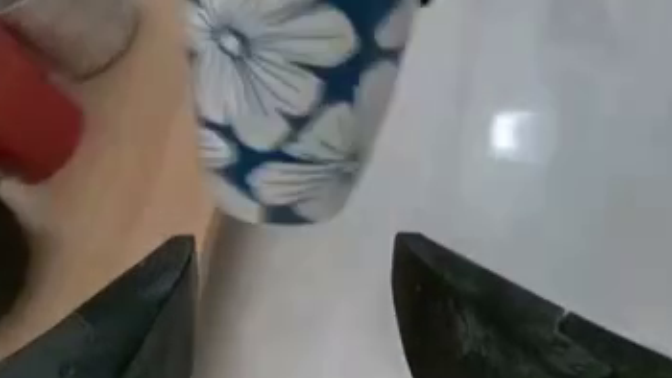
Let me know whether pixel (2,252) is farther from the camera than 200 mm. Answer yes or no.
Yes.
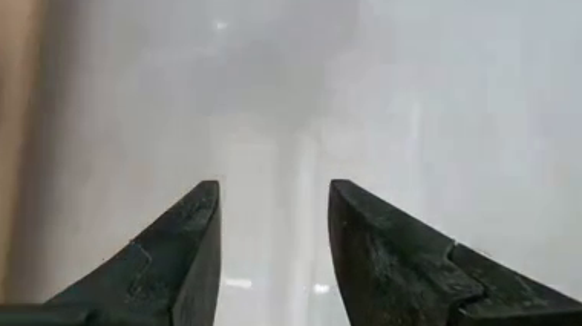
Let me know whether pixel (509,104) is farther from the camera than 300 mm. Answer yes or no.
No.
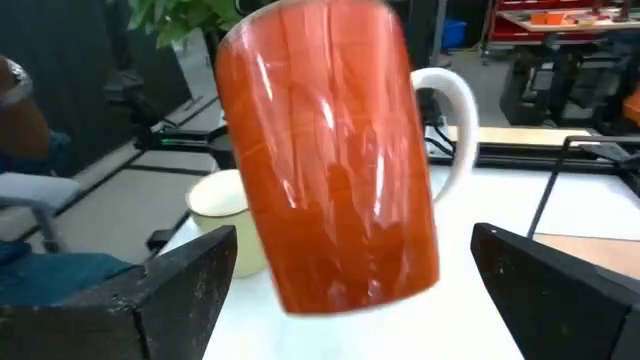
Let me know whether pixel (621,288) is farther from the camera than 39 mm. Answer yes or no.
Yes.
